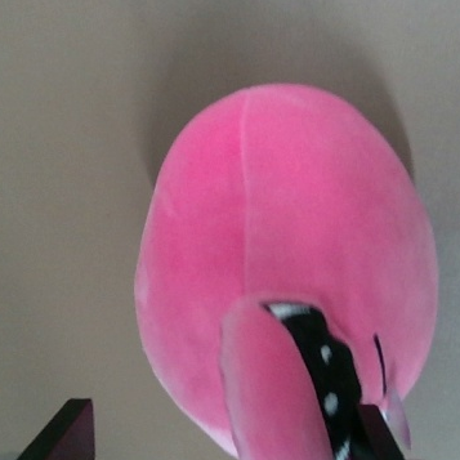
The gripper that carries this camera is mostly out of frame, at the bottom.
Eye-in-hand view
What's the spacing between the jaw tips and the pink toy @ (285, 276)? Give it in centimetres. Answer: Around 6.1 centimetres.
